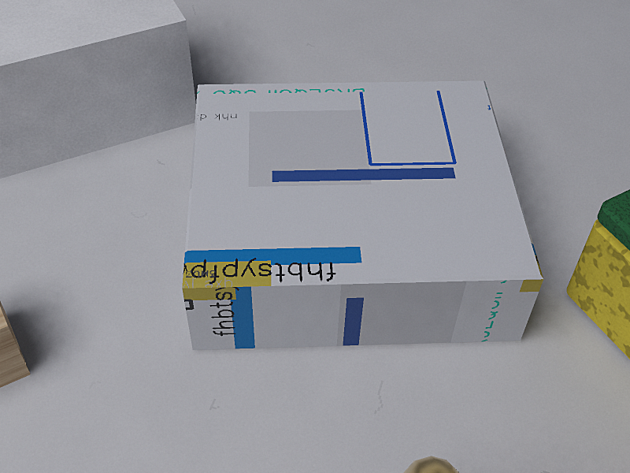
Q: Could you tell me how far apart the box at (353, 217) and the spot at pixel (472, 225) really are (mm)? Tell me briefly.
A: About 31 mm.
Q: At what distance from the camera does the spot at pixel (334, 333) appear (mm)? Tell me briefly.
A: Approximately 217 mm.
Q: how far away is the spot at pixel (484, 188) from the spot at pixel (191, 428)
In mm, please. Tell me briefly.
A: Close to 102 mm.
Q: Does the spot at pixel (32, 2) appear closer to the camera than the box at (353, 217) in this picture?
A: no
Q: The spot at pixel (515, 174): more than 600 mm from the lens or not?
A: no
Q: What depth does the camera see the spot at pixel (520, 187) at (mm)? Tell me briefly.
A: 264 mm from the camera.
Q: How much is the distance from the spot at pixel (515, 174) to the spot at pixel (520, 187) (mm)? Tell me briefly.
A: Straight line: 6 mm.
